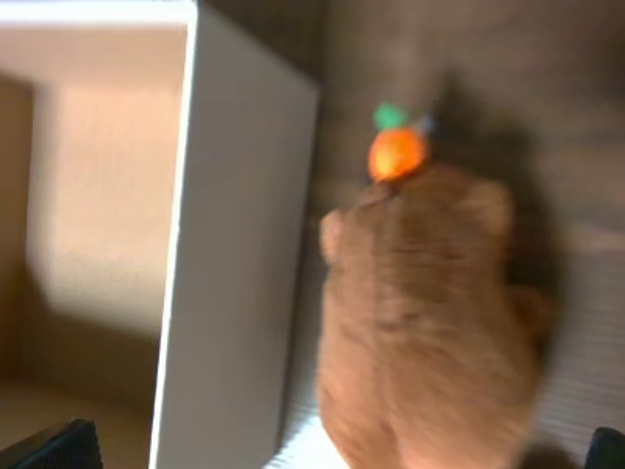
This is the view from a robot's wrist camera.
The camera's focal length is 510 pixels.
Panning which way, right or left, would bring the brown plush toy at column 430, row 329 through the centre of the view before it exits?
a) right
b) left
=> a
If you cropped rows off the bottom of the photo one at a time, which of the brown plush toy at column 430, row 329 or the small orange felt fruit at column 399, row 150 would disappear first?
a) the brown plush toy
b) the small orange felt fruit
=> a
